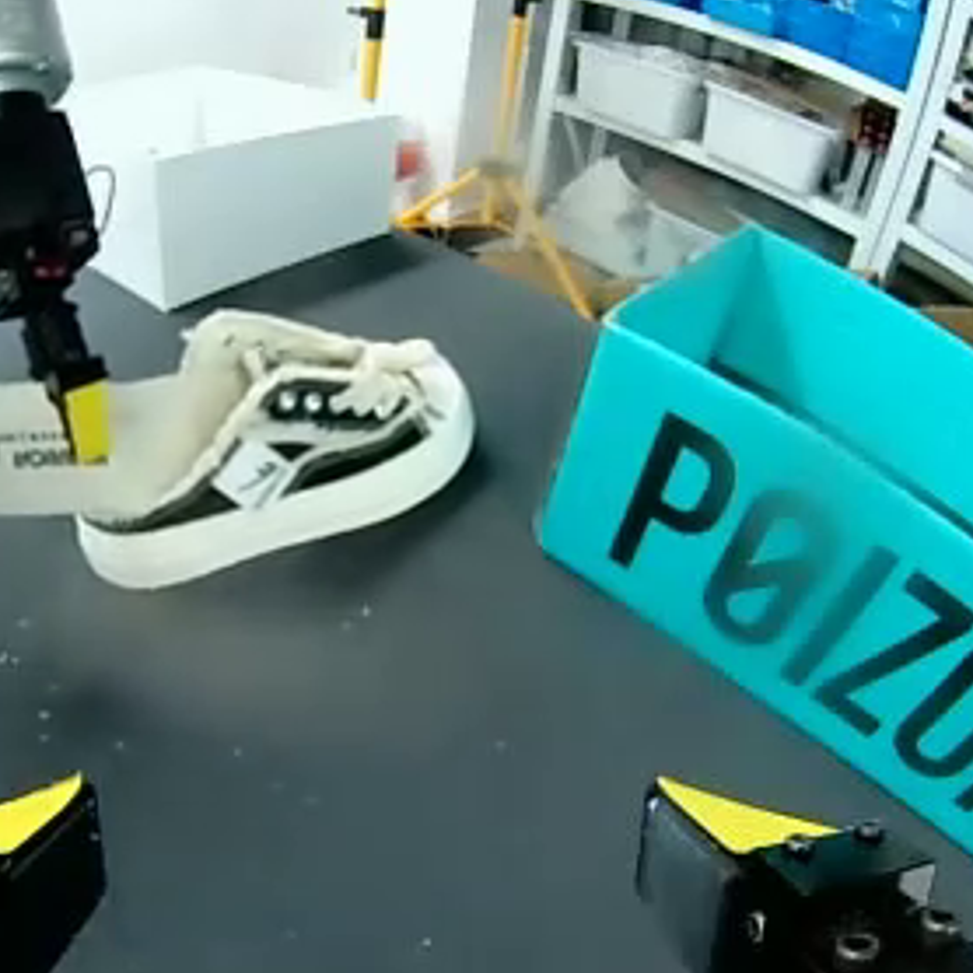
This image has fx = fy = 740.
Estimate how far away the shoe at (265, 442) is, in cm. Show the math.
True size ≈ 14.1 cm
Edges: (226, 311), (296, 543)
Apparent size = √((296 − 226)² + (543 − 311)²) = 242 px
Depth = focal length × true size / apparent size = 740 × 14.1 / 242 = 43.1 cm
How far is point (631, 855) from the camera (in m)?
0.306
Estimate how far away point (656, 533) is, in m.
0.371
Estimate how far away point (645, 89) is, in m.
1.825
